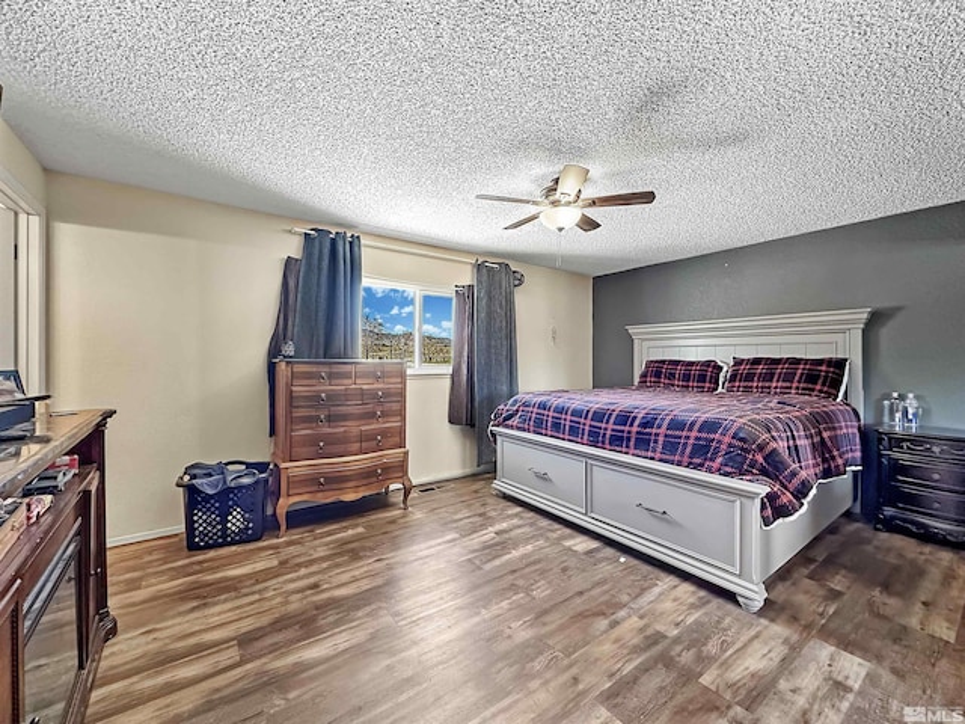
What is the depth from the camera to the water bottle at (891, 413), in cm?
308.2
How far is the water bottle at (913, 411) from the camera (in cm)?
297.3
